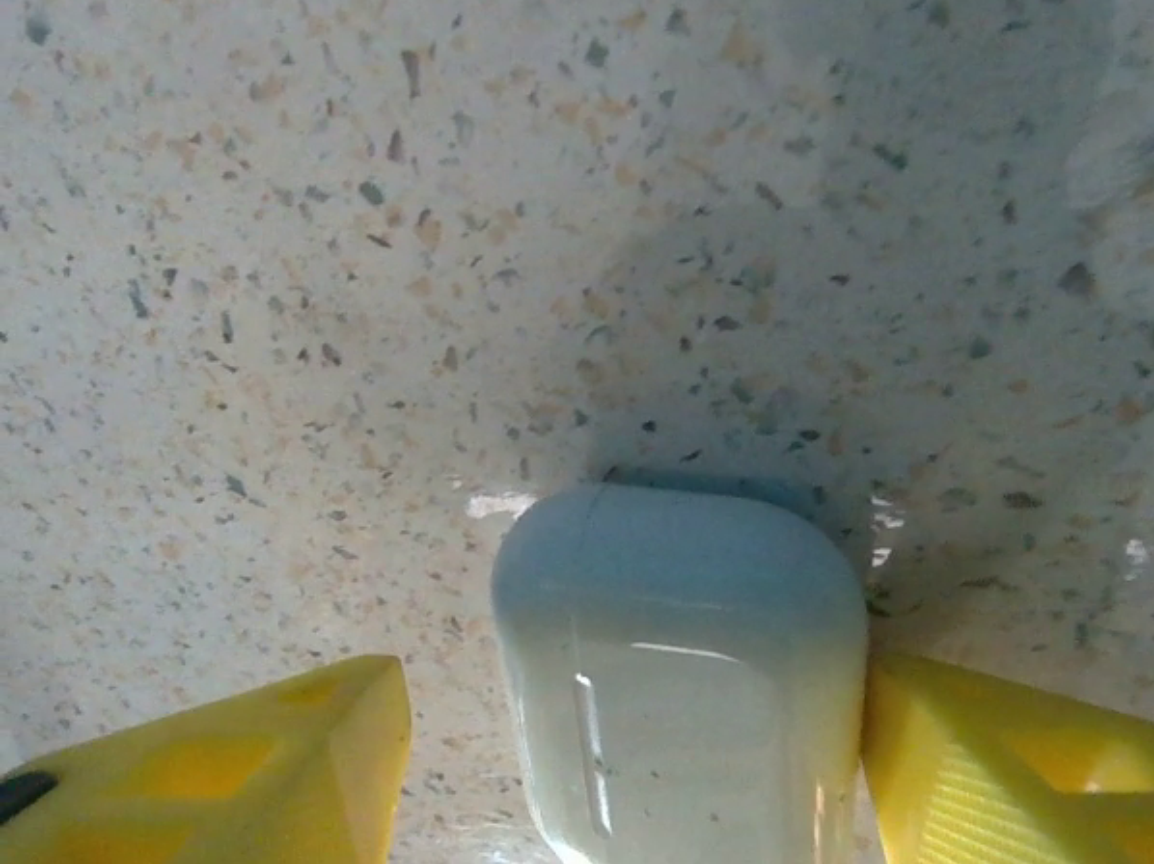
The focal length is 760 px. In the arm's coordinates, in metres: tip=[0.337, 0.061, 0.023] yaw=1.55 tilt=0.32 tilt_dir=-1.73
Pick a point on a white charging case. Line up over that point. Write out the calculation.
White charging case: pixel (674, 685)
Going straight down, the gripper lands at: (631, 693)
Error right in the picture ≈ 0.006 m
Error up in the picture ≈ 0.006 m
Picture right, in the arm's axes = (cos(yaw), sin(yaw)) = (cos(1.55), sin(1.55)) = (0.021, 1.000)
Picture up, in the arm's axes = (-sin(yaw), cos(yaw)) = (-1.000, 0.021)
Move = error right * picture right + error up * picture up = 0.006 * (0.021, 1.000) + 0.006 * (-1.000, 0.021) = (-0.006, 0.006) m
Goal = tip + move = (0.337, 0.061) + (-0.006, 0.006) = (0.331, 0.067) m
Distance to move = sqrt((-0.006)^2 + 0.006^2) = 0.008 m
Lined up before moving (within 0.02 m)? 0.008 < 0.02, so yes
